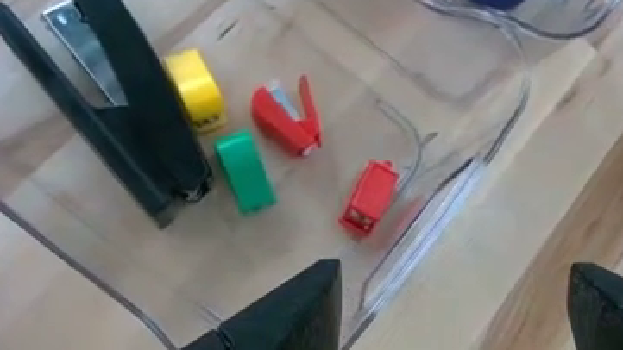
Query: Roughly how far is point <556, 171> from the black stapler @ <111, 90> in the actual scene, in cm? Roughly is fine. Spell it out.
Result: Twenty-four centimetres.
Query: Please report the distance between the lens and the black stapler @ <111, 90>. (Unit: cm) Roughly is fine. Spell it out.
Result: Twenty-eight centimetres.
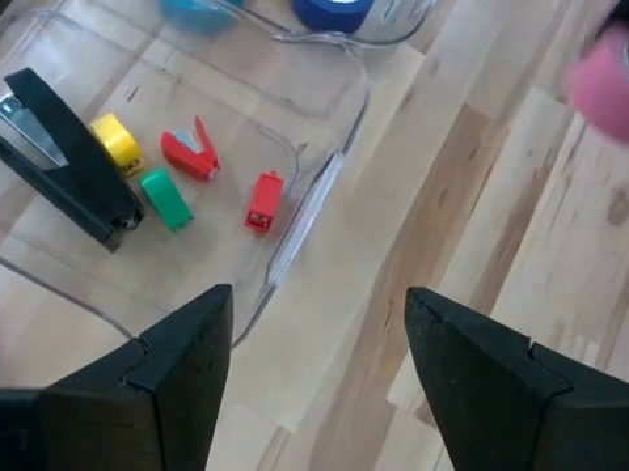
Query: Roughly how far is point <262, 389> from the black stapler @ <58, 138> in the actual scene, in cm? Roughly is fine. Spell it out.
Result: Twenty centimetres.
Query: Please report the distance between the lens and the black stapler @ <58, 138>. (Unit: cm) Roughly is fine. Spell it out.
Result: Twenty-four centimetres.
